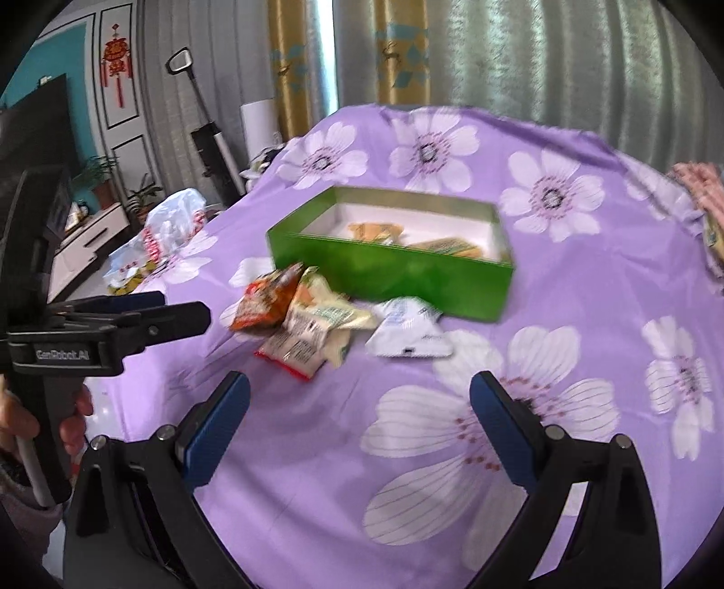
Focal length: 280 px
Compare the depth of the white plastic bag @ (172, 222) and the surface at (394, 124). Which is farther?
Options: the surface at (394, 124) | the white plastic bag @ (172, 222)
the white plastic bag @ (172, 222)
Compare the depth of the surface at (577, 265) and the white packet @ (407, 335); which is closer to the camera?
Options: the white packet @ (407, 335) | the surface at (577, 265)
the white packet @ (407, 335)
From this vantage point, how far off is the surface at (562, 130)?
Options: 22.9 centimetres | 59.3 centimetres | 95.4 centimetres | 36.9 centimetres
36.9 centimetres
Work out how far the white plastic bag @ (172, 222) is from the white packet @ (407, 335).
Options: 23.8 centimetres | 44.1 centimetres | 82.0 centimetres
82.0 centimetres
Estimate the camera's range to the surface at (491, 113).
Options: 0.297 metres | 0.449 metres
0.449 metres
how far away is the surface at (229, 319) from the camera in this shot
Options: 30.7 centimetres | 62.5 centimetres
30.7 centimetres
